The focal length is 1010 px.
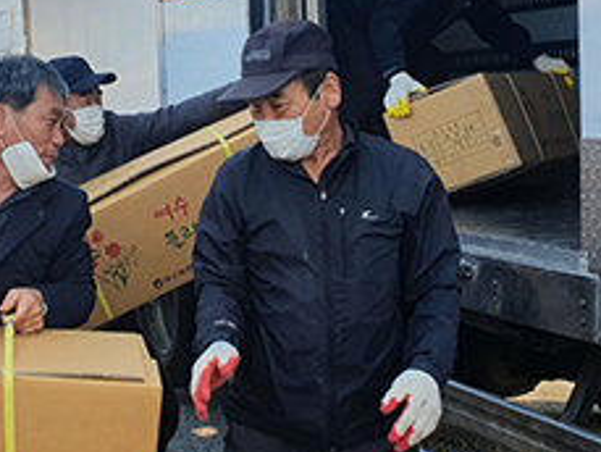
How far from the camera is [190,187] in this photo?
352cm

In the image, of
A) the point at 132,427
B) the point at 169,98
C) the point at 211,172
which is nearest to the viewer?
the point at 132,427

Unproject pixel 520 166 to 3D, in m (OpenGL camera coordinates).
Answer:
(0.70, 0.20, -3.47)

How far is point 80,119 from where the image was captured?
3.73 meters

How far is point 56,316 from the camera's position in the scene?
2.33 m

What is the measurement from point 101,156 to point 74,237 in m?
1.43

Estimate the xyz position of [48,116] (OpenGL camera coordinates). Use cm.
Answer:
(-61, 26, -239)

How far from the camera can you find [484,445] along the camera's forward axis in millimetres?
4492

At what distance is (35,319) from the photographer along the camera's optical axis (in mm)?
2038

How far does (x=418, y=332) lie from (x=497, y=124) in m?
1.30

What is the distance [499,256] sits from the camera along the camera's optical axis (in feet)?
9.62

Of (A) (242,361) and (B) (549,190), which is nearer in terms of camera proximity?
(A) (242,361)

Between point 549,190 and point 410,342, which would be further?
point 549,190

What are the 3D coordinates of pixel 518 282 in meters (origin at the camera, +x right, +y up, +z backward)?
(0.56, -0.14, -2.82)

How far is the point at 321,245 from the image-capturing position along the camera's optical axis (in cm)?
227

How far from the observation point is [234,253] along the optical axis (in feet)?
7.71

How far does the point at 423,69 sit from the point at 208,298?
2.83m

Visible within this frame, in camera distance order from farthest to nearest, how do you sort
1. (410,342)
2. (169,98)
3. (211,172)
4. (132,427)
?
(169,98) > (211,172) > (410,342) > (132,427)

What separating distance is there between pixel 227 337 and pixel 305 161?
0.45 metres

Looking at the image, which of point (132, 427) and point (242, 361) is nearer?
point (132, 427)

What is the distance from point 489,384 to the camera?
3440mm

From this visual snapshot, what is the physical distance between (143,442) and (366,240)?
72 centimetres

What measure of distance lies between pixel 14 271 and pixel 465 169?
1673mm
